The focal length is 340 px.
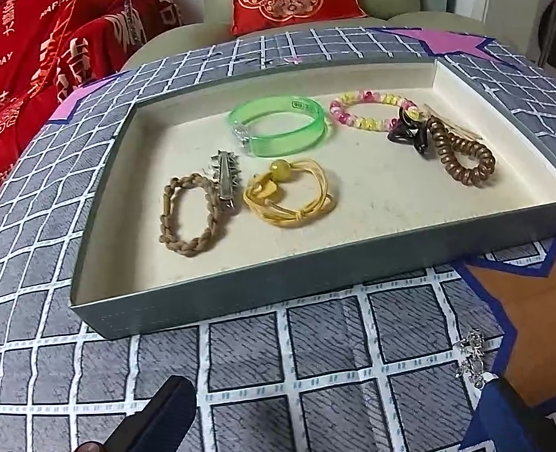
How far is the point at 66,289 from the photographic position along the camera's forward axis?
0.193m

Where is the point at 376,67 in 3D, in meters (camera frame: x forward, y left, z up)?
(0.290, -0.085, 0.153)

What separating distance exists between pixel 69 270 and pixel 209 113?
0.179 meters

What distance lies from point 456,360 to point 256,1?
3.593 ft

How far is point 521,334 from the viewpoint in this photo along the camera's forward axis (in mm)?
130

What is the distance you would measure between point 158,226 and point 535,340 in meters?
0.227

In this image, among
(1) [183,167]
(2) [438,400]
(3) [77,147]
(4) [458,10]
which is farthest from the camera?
(4) [458,10]

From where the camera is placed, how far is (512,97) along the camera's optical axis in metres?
0.289

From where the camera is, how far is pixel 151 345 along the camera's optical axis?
157 millimetres

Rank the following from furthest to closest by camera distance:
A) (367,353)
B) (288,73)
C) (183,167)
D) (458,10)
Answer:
(458,10) > (288,73) > (183,167) > (367,353)

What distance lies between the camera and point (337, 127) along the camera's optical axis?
258mm

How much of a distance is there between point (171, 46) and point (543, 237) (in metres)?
0.876

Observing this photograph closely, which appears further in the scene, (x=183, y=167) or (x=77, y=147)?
(x=77, y=147)

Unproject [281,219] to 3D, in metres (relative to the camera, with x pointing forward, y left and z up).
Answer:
(0.189, -0.002, 0.004)

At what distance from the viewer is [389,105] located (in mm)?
279

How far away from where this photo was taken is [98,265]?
17.3 centimetres

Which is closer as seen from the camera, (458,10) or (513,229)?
(513,229)

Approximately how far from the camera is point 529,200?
0.189 metres

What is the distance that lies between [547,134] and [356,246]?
0.262 metres

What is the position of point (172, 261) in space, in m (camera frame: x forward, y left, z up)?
(0.189, 0.061, -0.019)

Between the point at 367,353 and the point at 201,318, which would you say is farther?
the point at 201,318

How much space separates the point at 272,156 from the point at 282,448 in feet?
0.599

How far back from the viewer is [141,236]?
0.207 metres
